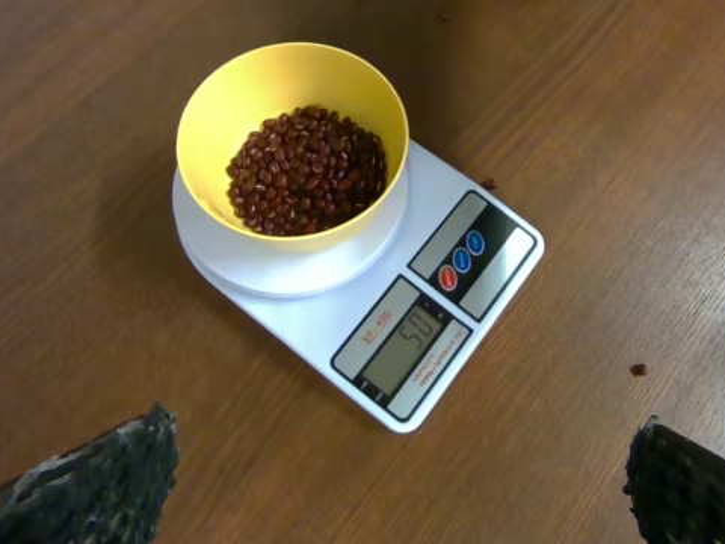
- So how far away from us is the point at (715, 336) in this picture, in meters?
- 0.291 m.
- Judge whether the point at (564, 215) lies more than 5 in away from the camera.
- Yes.
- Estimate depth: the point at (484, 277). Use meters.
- 0.296 m.
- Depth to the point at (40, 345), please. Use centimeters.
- 32.2 cm.
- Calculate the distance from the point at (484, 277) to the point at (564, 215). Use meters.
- 0.081 m.
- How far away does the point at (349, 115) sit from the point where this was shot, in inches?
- 11.9 in.
